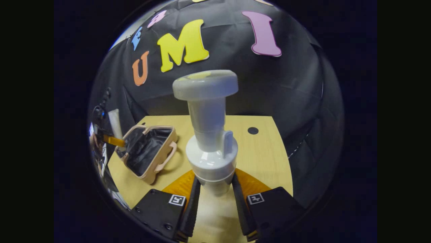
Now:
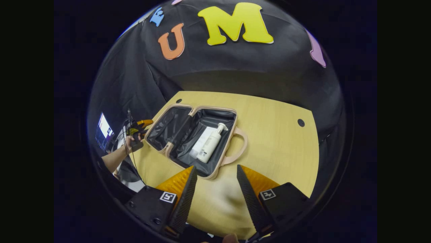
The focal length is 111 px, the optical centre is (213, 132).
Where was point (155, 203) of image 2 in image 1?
on the gripper
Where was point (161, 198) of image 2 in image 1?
on the gripper
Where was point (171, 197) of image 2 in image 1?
on the gripper
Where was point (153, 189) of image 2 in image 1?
on the gripper
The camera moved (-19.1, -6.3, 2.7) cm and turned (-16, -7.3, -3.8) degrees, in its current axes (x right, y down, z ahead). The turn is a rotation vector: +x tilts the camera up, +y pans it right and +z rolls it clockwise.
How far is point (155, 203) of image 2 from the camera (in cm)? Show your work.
Same point in image 1: it moves with the camera, so can't triangulate
Depth by eye: about 5.7 cm
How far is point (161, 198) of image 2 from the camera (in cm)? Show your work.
Same point in image 1: it moves with the camera, so can't triangulate
Depth by eye: about 6.5 cm
